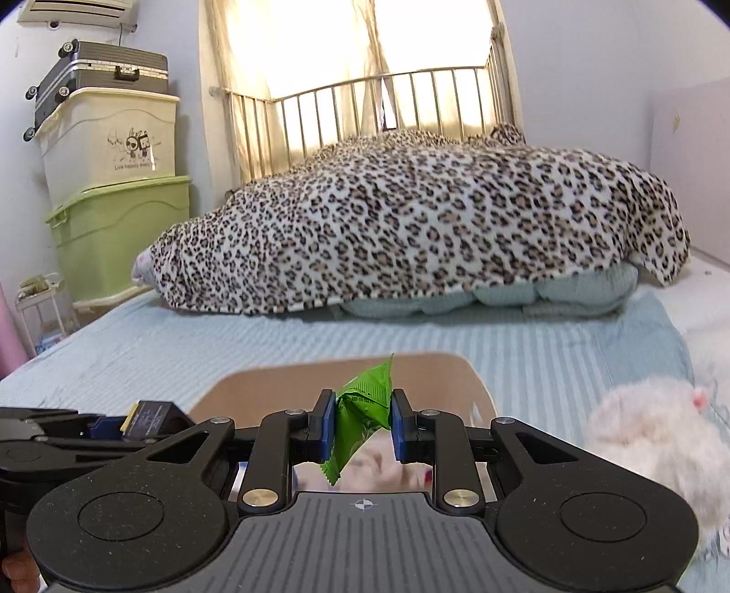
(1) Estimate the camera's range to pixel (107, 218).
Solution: 1016 mm
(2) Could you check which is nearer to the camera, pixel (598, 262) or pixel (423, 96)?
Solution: Pixel (598, 262)
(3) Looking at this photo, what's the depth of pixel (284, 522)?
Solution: 51 mm
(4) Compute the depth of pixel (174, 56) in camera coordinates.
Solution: 1181 mm
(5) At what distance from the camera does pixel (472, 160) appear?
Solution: 644 mm
